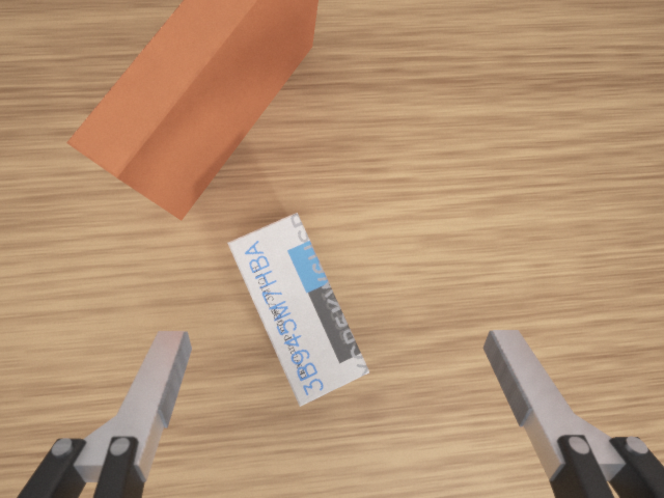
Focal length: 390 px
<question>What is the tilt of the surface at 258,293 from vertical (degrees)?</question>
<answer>89°</answer>
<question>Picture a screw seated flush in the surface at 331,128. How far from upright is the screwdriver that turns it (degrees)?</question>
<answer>0°</answer>
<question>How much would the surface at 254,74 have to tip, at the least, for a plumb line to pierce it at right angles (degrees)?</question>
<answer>90°</answer>
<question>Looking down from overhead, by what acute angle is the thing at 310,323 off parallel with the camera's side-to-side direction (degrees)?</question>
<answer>65°</answer>
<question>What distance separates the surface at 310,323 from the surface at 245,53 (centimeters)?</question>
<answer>11.6 cm</answer>
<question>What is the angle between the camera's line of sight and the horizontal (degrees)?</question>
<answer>81°</answer>
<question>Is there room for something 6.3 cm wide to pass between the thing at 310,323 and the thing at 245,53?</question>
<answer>no</answer>
